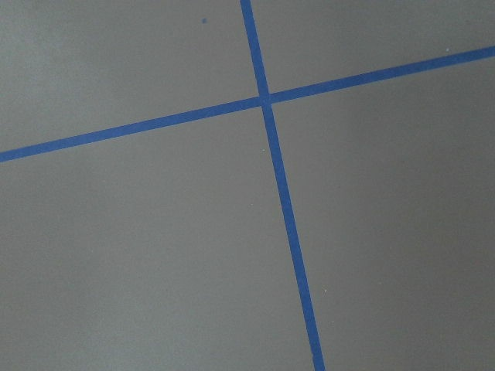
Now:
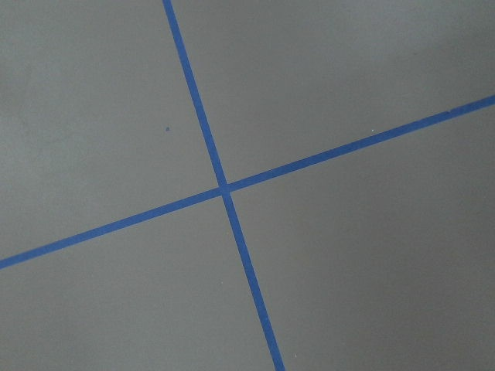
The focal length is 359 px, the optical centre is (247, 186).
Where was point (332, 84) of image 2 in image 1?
out of view
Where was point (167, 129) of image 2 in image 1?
[205, 20]
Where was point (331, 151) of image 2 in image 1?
[396, 68]
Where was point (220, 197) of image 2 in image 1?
[260, 108]
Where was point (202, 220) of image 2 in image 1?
[235, 133]
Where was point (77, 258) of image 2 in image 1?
[88, 160]
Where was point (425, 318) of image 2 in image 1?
[472, 266]
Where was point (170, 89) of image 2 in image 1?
out of view
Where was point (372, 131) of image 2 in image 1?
[447, 50]
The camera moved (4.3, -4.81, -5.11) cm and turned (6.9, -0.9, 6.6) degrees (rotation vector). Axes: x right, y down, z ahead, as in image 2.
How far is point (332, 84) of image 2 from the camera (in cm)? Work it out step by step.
In image 1: out of view, so can't triangulate
Depth by eye ≈ 42.0 cm
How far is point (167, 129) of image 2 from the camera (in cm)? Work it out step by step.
In image 1: (205, 20)
Lens distortion: small
Corrected for the turn = (205, 20) rotated by (-6.9, 0.9, -6.6) degrees = (197, 75)
Disparity in y = 75 - 129 = -54 px
Pixels from centre = 75 - 186 = -111 px
Depth = (focal length · move down - pixels from centre · move ahead) / disparity = (359 · (-4.81) - (-111) · (-5.11)) / (-54) = (-1726.79 - 567.21) / (-54) = -2294 / (-54) = 42.5 cm
